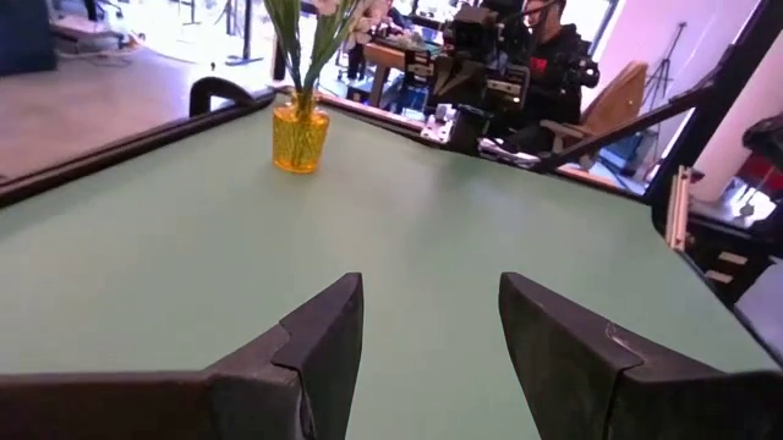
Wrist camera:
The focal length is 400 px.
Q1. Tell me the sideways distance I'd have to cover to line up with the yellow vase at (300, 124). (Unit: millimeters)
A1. Left by 129 mm

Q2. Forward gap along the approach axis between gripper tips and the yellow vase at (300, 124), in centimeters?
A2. Around 40.5 cm

